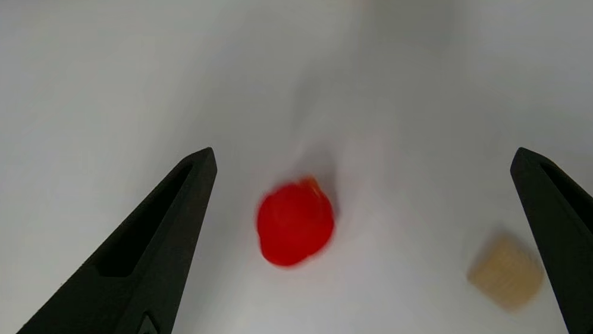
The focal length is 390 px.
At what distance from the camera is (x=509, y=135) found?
243 mm

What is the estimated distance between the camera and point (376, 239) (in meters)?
0.24

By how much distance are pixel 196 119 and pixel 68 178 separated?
94mm

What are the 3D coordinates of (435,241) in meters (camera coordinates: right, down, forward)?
(0.088, 0.047, 0.235)

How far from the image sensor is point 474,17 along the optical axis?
0.26 metres

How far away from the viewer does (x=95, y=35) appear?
292 millimetres

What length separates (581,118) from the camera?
0.24 metres

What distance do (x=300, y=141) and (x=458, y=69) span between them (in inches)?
4.66

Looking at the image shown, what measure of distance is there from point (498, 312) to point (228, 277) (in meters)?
0.17

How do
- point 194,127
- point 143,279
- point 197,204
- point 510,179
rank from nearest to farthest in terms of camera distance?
point 143,279, point 197,204, point 510,179, point 194,127

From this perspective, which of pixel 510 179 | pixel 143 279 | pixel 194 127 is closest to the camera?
pixel 143 279

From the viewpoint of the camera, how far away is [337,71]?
0.27m

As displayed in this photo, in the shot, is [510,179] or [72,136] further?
[72,136]

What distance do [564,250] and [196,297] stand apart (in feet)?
0.68

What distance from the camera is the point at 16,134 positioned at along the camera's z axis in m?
0.28

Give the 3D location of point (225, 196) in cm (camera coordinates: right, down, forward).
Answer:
(-4.6, 2.0, 25.5)

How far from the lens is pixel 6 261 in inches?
10.28

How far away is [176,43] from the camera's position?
284 mm

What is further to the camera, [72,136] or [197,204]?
[72,136]

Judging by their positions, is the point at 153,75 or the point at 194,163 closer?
the point at 194,163

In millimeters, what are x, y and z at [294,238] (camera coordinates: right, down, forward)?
(-1, 40, 217)

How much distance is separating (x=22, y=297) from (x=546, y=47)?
381mm

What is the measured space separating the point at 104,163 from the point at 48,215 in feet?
0.16
